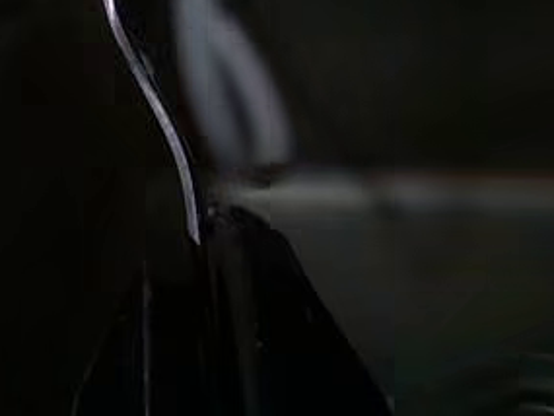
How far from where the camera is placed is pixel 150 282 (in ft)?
0.29

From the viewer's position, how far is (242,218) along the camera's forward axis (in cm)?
9.8

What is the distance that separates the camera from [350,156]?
43.1 centimetres

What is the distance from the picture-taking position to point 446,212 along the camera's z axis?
1.475 ft

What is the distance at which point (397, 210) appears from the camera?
44.8cm

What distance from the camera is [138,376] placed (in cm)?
7.6

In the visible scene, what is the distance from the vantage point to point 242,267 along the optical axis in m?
0.09

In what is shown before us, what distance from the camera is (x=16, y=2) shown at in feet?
1.22
